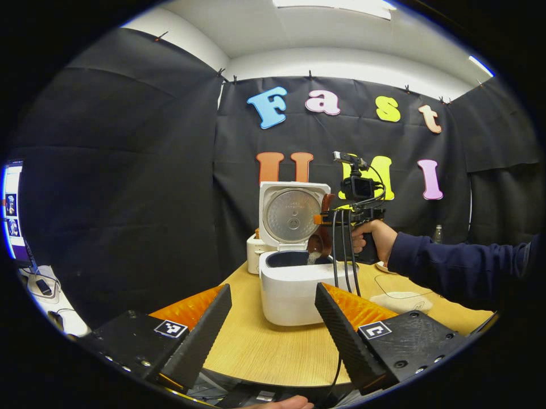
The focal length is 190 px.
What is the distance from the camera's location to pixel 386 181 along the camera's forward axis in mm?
926

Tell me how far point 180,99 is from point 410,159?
143.8cm

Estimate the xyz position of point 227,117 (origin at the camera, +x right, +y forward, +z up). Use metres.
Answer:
(-0.308, 1.057, 0.661)

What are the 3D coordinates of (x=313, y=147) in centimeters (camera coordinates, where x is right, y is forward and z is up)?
(23.9, 101.2, 38.8)

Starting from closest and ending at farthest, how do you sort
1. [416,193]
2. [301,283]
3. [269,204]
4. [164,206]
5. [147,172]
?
1. [301,283]
2. [269,204]
3. [147,172]
4. [164,206]
5. [416,193]

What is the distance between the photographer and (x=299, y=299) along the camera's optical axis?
31.6 centimetres

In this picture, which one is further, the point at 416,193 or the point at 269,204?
the point at 416,193

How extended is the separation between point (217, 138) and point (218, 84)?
1.623ft

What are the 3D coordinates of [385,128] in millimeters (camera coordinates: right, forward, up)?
(727, 921, 577)

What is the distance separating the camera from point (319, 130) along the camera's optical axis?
1.005 m

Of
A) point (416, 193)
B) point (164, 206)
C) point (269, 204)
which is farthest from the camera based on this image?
point (416, 193)

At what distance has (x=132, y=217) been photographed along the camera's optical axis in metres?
0.588

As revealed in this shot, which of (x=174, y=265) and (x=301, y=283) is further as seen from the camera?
(x=174, y=265)

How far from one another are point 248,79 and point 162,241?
1343mm

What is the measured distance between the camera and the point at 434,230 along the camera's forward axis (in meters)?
0.829

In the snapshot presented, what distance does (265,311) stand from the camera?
350 mm

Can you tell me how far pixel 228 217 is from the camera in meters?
1.039

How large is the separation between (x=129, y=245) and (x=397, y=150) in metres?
1.546

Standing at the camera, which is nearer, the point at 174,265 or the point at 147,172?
the point at 147,172

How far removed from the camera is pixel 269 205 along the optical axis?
560 mm

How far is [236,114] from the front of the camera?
1061mm

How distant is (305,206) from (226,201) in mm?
600

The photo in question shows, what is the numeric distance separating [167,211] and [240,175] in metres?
0.476
